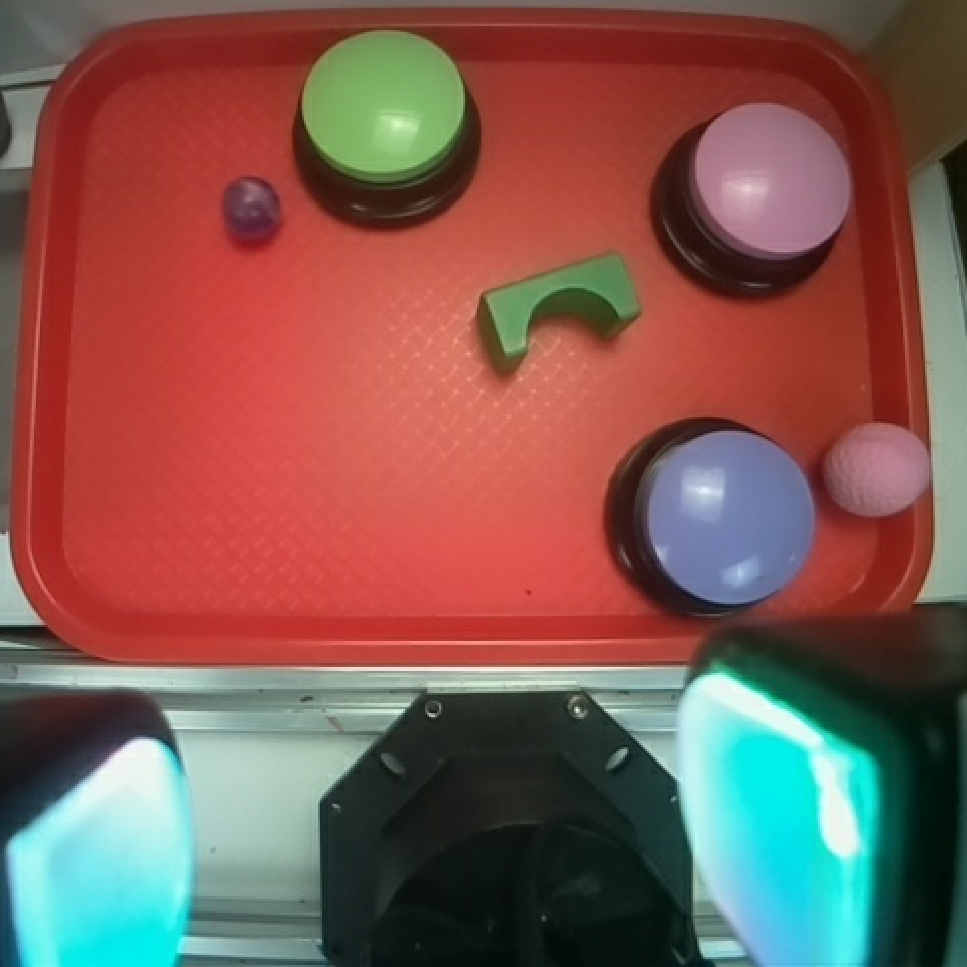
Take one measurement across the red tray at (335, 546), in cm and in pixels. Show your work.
Actual size: about 41.5 cm
Opposite edges: (21, 337), (919, 337)
Apparent size = 919 - 21 = 898 px
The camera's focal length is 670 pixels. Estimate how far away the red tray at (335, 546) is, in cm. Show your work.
Distance = focal length * actual size / apparent size = 670 * 41.5 / 898 = 31.0 cm
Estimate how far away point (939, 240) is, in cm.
31.8
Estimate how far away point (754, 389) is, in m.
0.309
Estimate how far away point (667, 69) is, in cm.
32.0
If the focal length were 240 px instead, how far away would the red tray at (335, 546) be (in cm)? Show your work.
Distance = focal length * actual size / apparent size = 240 * 41.5 / 898 = 11.1 cm
